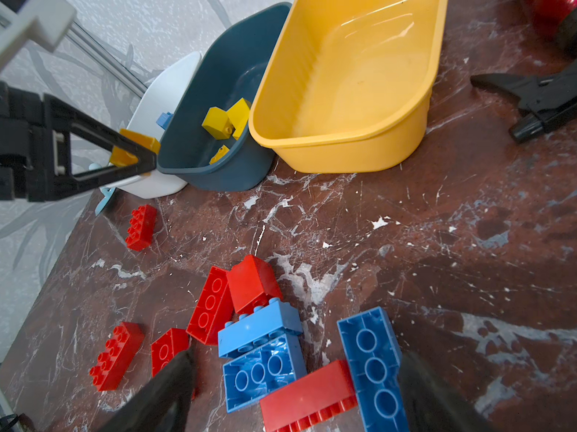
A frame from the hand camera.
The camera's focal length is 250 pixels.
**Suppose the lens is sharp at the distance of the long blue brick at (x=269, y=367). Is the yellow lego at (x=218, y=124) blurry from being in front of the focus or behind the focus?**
behind the focus

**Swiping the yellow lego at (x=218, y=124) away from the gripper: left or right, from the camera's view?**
left

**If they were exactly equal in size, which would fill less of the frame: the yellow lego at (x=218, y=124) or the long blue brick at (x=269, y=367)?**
the yellow lego

